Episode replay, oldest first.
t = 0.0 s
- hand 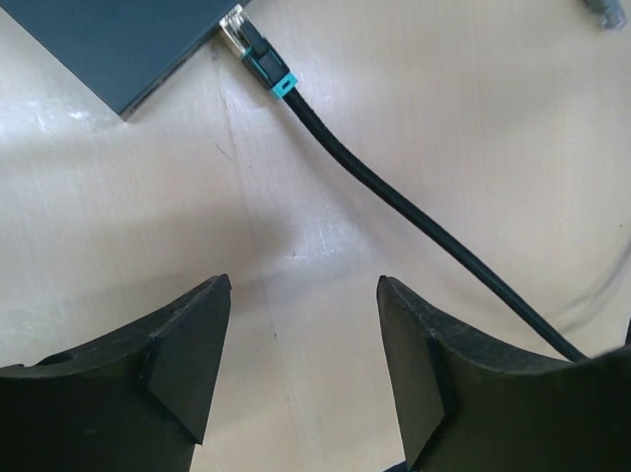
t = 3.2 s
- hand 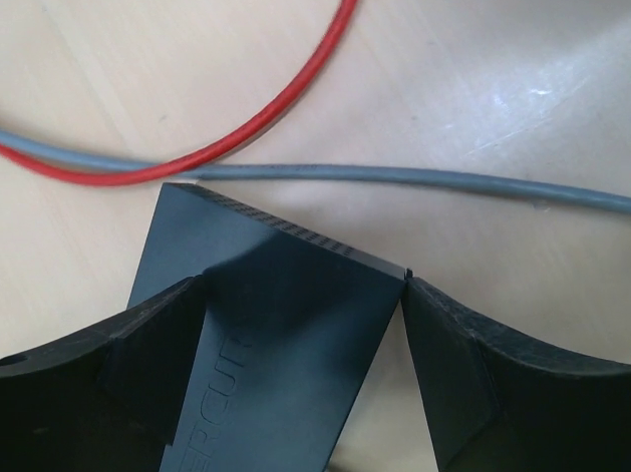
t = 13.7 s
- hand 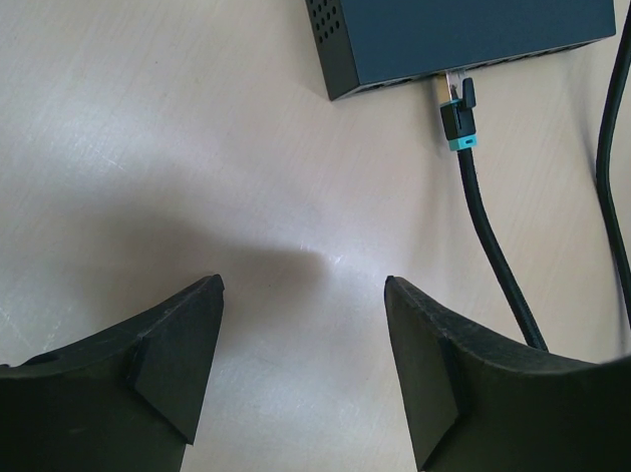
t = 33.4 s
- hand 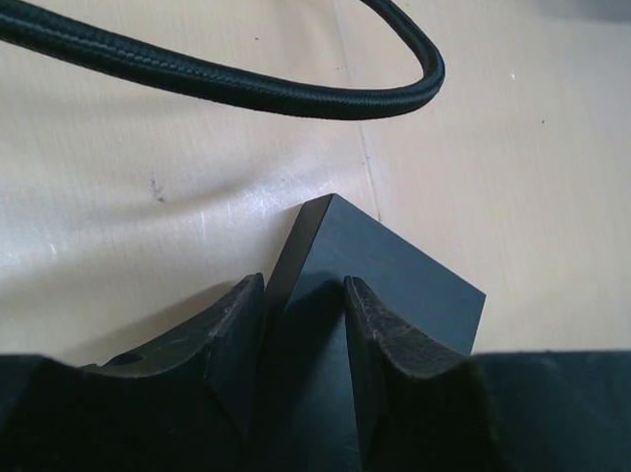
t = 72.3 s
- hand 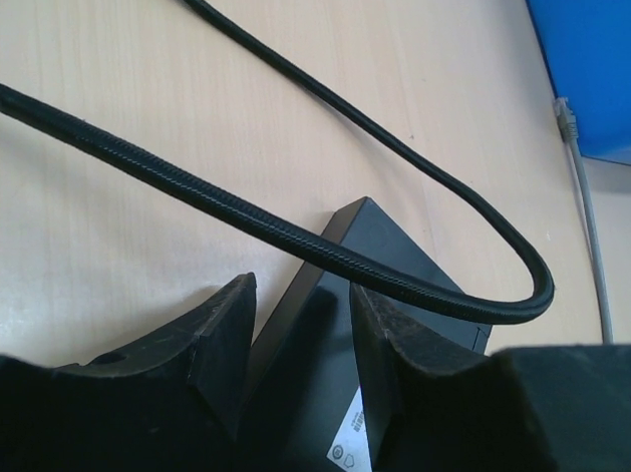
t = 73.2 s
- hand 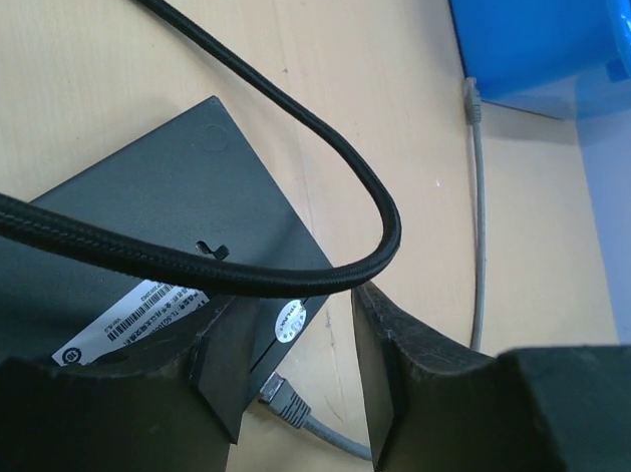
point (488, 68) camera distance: 34 cm
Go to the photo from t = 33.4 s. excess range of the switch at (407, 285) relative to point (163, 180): 2 cm
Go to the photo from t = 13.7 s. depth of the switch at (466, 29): 16 cm
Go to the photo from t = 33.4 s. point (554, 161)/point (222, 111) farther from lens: Point (554, 161)
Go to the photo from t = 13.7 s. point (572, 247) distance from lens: 24 cm
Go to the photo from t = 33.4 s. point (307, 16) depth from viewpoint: 18 cm
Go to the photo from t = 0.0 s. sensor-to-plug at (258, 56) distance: 16 cm
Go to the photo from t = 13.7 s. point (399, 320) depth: 12 cm
